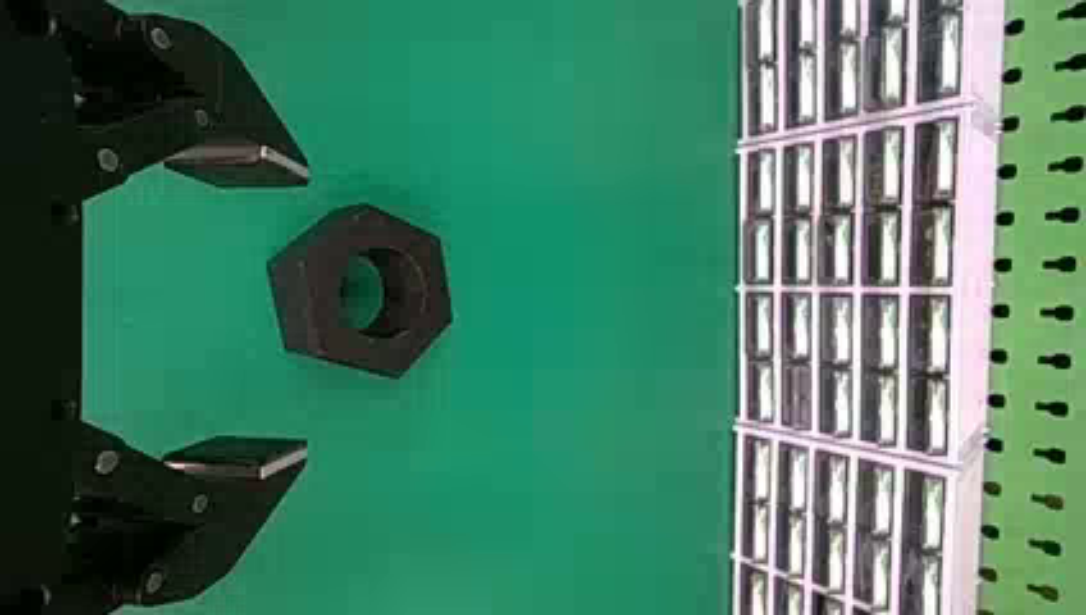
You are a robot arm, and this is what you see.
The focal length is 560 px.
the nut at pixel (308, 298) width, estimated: 9.4 cm
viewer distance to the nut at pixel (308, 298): 27.4 cm
